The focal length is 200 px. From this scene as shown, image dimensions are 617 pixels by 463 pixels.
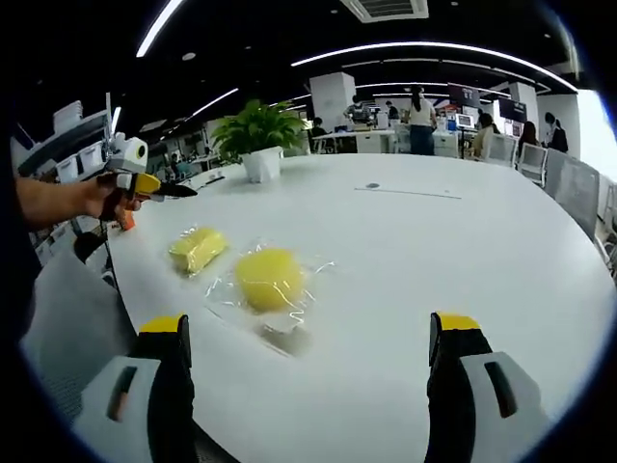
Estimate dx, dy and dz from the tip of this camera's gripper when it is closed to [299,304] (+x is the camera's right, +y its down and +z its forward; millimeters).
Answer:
(-24, 32, 94)

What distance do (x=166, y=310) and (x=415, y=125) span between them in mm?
2837

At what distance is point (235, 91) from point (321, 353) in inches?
230.80

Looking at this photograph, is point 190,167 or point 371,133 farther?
point 190,167

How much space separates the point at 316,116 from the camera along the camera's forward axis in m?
4.93

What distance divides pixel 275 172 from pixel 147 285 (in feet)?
2.10

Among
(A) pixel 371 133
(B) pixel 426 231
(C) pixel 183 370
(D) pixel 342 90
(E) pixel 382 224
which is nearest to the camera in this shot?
(C) pixel 183 370

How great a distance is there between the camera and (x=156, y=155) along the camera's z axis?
461.3cm

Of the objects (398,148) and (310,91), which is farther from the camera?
(310,91)

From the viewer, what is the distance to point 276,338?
7.24 inches

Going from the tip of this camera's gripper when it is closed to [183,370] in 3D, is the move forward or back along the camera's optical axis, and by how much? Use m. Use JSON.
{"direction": "back", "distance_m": 0.074}

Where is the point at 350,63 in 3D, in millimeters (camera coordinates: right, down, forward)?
(1001, -4090, 3731)

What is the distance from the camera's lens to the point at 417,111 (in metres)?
2.01

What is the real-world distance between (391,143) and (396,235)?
3094 mm

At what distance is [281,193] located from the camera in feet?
1.97

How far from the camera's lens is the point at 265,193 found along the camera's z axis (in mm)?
636

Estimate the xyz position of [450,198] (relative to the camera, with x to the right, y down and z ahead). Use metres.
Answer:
(0.339, -0.072, 0.401)

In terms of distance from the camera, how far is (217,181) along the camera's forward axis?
1.04 meters

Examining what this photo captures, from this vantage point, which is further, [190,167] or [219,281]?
[190,167]

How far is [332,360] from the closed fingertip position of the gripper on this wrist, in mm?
69

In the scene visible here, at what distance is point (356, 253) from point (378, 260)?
3.7 cm

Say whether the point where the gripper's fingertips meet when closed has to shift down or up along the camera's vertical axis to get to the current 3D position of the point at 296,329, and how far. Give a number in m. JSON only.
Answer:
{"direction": "down", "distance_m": 0.049}

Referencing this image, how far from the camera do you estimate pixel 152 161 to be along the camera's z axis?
455.8cm

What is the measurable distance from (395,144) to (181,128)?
6098mm

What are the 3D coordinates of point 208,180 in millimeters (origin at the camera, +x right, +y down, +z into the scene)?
(-616, -289, 1107)

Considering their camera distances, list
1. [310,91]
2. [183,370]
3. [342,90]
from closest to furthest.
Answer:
[183,370] < [342,90] < [310,91]

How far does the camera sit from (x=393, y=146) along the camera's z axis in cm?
283.7
